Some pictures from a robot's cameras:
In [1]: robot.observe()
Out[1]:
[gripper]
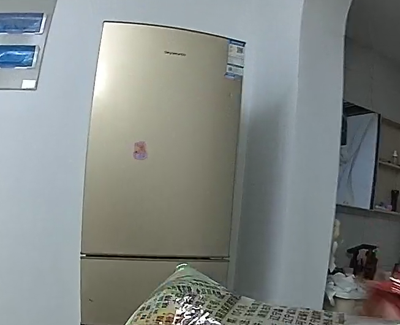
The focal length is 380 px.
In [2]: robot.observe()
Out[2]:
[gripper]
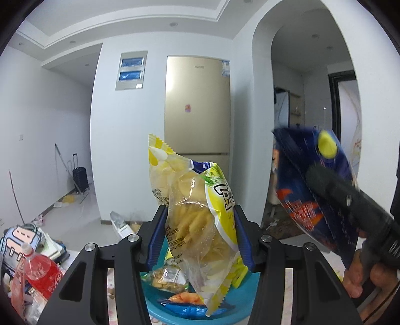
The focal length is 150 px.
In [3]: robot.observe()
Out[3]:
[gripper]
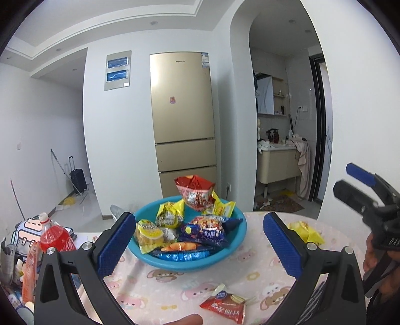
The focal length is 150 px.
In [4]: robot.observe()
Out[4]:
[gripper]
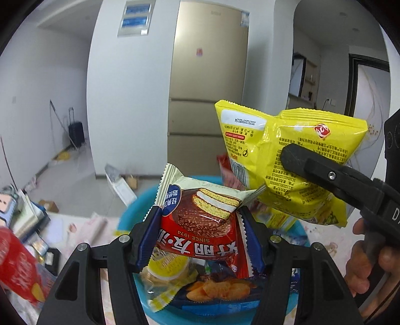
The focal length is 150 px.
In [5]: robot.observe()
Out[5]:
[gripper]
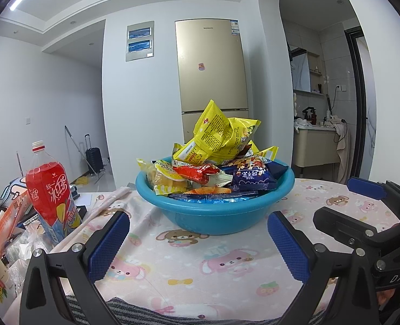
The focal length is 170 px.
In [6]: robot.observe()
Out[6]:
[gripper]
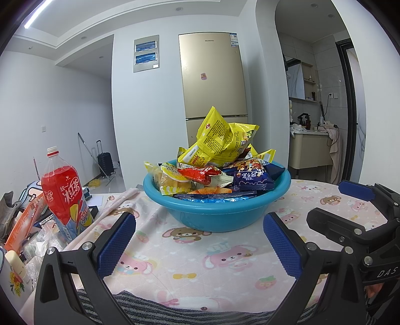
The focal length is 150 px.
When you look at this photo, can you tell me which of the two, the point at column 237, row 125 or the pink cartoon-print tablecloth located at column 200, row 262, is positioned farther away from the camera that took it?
point at column 237, row 125
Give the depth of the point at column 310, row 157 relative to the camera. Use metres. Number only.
1.40
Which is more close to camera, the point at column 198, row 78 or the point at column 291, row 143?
point at column 198, row 78
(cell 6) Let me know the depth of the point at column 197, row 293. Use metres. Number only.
0.16
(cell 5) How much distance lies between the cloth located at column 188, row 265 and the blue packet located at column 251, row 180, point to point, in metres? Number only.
0.17
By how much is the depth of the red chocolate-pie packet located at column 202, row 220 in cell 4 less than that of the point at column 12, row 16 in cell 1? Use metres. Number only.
1.51
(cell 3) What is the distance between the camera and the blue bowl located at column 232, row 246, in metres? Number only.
0.30
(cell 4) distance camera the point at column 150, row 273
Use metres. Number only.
0.13
